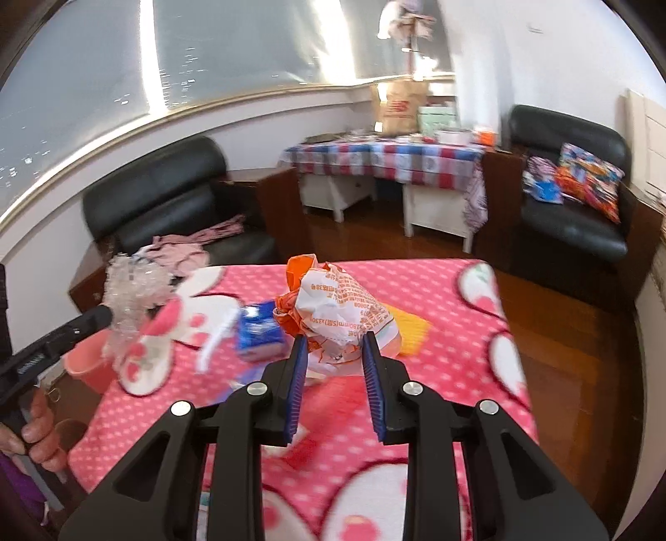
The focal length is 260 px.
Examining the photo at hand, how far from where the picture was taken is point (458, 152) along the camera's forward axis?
92.8 centimetres

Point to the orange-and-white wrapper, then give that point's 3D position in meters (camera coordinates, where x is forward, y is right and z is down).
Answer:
(337, 308), at (0.115, 0.002, 0.015)

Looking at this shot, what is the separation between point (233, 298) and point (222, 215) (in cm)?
91.7

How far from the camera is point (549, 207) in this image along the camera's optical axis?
0.733m

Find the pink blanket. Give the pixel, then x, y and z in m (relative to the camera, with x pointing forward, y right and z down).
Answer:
(437,375), at (0.226, 0.103, 0.100)

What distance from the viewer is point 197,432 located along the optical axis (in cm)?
6.0

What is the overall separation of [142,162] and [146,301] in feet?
4.033

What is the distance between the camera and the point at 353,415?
0.210 metres

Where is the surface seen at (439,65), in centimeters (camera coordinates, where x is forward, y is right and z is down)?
(121.5, 72.6, -143.6)

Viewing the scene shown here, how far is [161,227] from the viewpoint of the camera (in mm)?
963

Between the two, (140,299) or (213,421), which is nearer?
(213,421)

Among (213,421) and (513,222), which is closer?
(213,421)

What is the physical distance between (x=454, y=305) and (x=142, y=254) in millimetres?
1110

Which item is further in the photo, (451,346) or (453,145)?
(453,145)

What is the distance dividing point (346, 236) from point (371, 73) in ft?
4.620

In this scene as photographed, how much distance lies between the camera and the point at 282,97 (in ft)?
4.660

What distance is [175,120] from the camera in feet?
3.273

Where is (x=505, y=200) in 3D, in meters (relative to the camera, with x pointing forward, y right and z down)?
(0.831, 0.683, -0.294)

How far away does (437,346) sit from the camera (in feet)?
0.829
